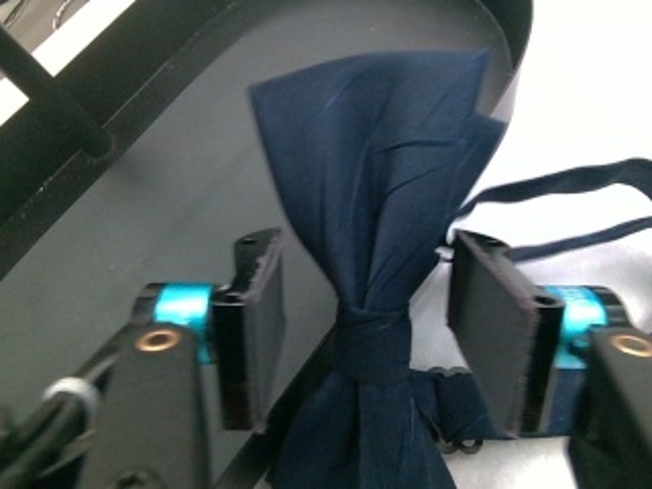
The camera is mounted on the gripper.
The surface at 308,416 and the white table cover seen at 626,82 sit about 155 mm from each other.
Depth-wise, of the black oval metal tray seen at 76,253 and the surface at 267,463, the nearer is the surface at 267,463.
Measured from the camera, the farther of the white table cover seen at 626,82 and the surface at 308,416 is the white table cover seen at 626,82.
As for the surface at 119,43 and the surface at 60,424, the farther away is the surface at 119,43.
